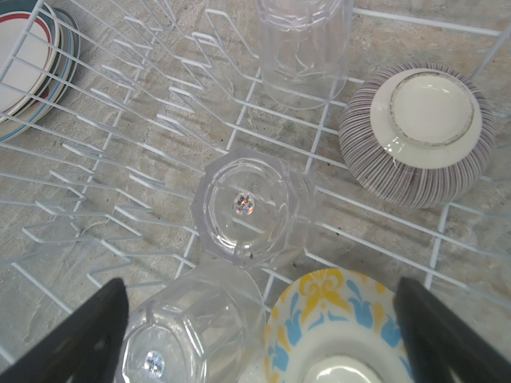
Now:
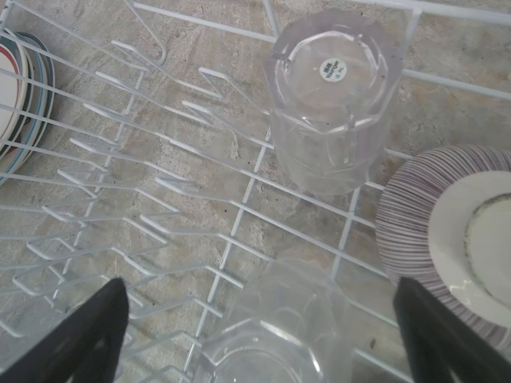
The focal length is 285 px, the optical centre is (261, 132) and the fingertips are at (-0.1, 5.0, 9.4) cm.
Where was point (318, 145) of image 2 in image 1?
[292, 50]
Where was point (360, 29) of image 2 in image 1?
out of view
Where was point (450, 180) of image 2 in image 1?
[386, 78]
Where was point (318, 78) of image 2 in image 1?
out of view
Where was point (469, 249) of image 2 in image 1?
[393, 109]
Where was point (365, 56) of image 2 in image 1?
out of view
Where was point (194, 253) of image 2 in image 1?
[194, 175]
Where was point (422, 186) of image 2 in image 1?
[369, 86]
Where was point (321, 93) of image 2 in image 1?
[292, 4]
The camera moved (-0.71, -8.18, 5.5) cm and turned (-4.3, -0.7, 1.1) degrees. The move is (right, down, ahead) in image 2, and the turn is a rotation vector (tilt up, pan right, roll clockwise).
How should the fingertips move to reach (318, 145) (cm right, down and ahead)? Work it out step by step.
Match in image 1: (292, 50)
Lens distortion: small
Corrected for the turn = (292, 50) rotated by (4.3, 0.7, -1.1) degrees = (295, 26)
Shift in y = 26 − 145 = -119 px
Pixels from centre = 26 − 132 = -106 px
Depth = (focal length × move down − pixels from centre × move ahead) ÷ shift = (285 × (-8.18) − (-106) × 5.5) ÷ (-119) = (-2331.3 − (-583)) ÷ (-119) = -1748.3 ÷ (-119) = 14.7 cm
Right of the camera = (x − centre x) × depth ÷ focal length = (318 − 261) × 14.7 ÷ 285 = 2.9 cm
Down from the camera = (y − centre y) × depth ÷ focal length = (145 − 132) × 14.7 ÷ 285 = 0.7 cm
Offset = (right, down, depth) − fingertips = (2.9, 0.7, 14.7) − (-0.1, 5.0, 9.4) = (3.0, -4.3, 5.3) cm
Would closing now pinch that exact spot? no
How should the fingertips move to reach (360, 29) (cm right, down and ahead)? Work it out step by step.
Match in image 1: out of view, so can't triangulate
Estimated depth ≈ 14.4 cm
Right of the camera ≈ 5.0 cm
Down from the camera ≈ -4.9 cm
Offset = (right, down, depth) − fingertips = (5.0, -4.9, 14.4) − (-0.1, 5.0, 9.4) = (5.1, -9.9, 5.0) cm
Would closing now pinch that exact spot? no
